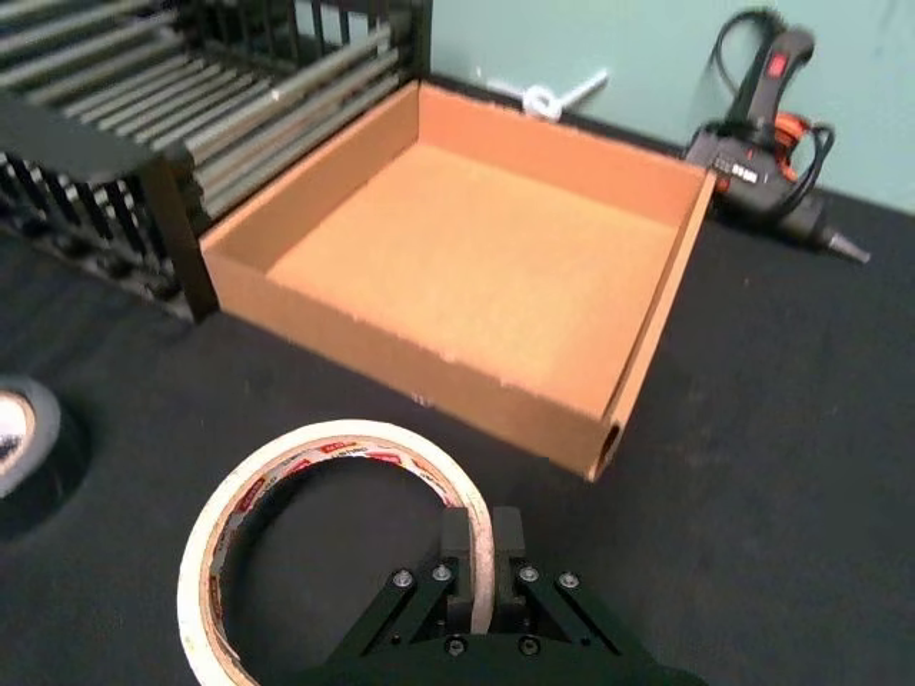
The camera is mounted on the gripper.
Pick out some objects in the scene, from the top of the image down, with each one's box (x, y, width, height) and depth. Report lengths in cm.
black metal rack: [0, 0, 430, 319], 36.6 cm
white plastic object: [486, 69, 123, 52], 43.2 cm
brown cardboard box: [203, 83, 510, 396], 30.9 cm
black tape roll: [0, 376, 87, 163], 19.6 cm

